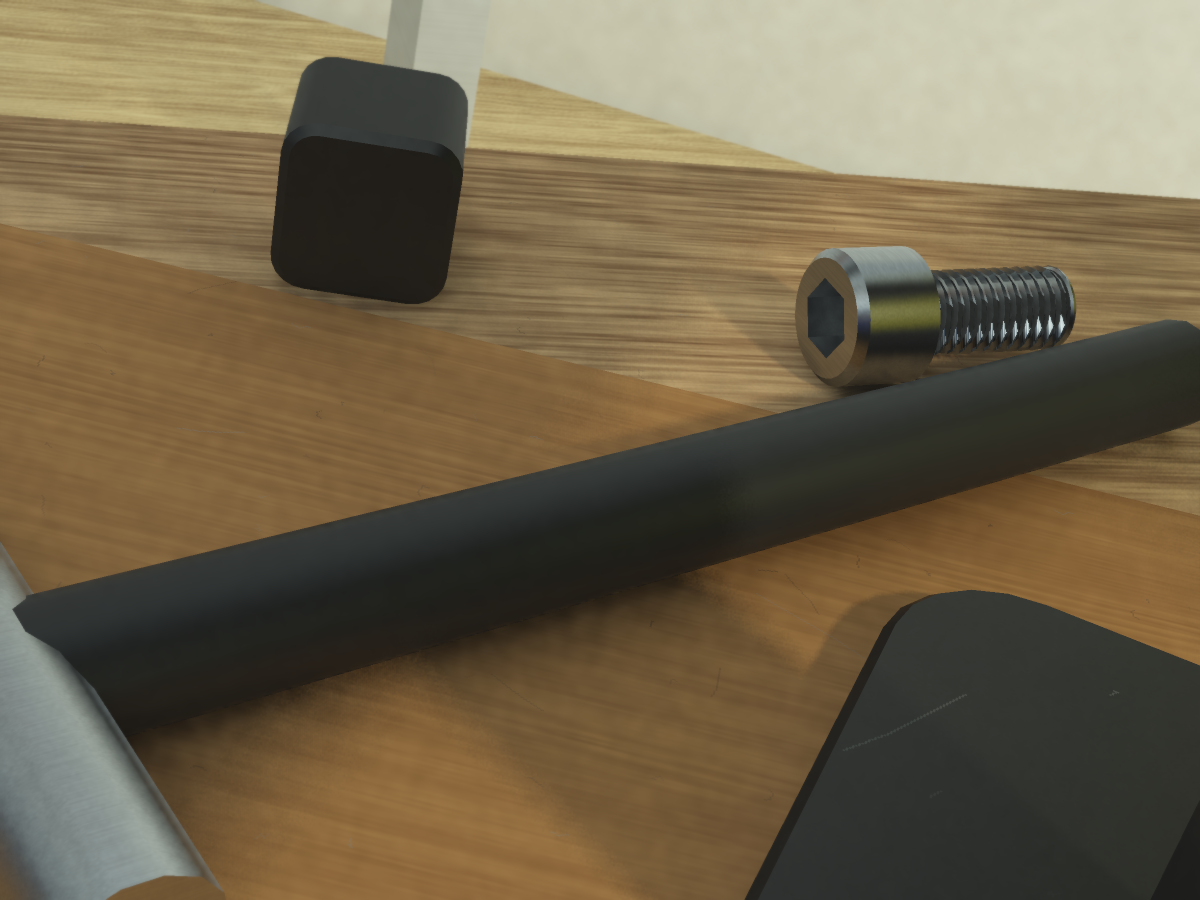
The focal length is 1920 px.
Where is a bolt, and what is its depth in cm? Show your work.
Location: (920, 313)
Endpoints: (795, 319), (1075, 306)
Size in pixels = sqrt((1075 - 795)^2 + (319 - 306)^2) = 280 px
Physical size ≈ 6.6 cm
Distance from the camera = focal length * physical size / size in pixels = 1920 * 6.6 / 280 = 45.3 cm
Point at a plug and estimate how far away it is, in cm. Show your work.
Location: (370, 181)
Endpoints: (351, 295), (387, 65)
Size in pixels = sqrt((387 - 351)^2 + (295 - 65)^2) = 233 px
Physical size ≈ 5.3 cm
Distance from the camera = focal length * physical size / size in pixels = 1920 * 5.3 / 233 = 43.7 cm
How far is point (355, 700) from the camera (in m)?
0.319
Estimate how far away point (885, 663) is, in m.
0.337
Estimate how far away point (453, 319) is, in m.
0.428
